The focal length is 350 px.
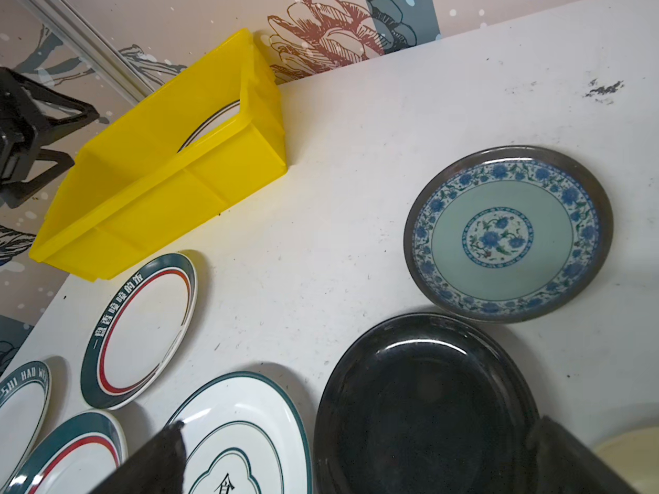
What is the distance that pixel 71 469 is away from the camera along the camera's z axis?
40.6cm

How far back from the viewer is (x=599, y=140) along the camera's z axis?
27.0 centimetres

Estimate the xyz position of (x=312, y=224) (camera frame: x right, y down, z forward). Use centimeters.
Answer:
(-1.6, -2.4, 39.9)

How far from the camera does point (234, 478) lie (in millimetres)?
293

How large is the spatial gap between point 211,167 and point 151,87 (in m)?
0.473

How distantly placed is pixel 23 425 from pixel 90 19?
635 mm

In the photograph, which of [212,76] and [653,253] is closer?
[653,253]

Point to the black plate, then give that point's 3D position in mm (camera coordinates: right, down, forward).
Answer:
(428, 430), at (67, 114, 233)

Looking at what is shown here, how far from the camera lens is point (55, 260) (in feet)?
1.692

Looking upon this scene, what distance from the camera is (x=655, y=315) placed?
0.199m

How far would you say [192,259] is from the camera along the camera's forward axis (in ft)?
1.600

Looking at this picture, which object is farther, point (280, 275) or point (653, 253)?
point (280, 275)

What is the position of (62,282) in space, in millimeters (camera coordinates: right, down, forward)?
(-495, 61, 713)

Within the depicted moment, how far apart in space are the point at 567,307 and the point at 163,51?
761 mm

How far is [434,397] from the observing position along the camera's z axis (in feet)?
0.784

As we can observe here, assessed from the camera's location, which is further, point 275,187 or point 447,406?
point 275,187

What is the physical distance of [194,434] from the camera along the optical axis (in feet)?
1.088

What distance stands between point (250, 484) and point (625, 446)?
0.254 metres
